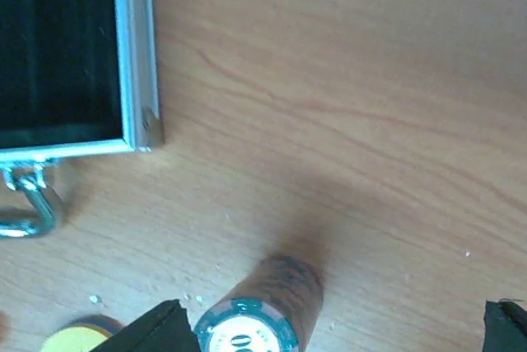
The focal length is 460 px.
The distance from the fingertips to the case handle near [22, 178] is 185 mm.
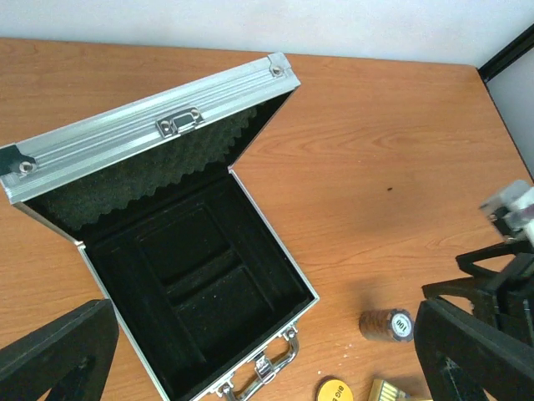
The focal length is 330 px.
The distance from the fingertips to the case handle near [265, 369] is 323 mm.
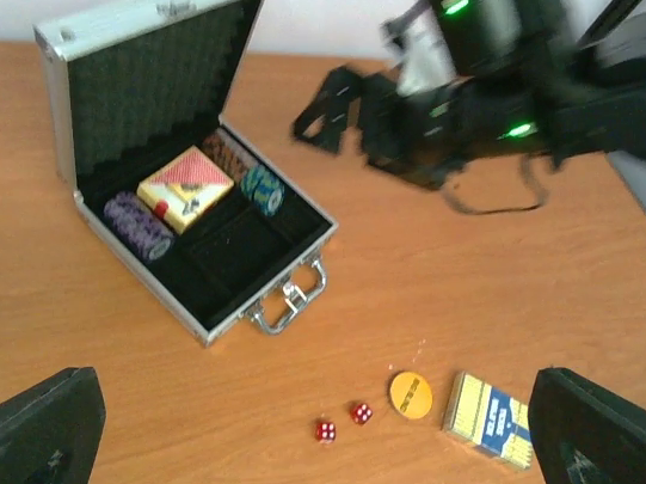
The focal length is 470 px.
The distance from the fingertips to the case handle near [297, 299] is 423 mm.
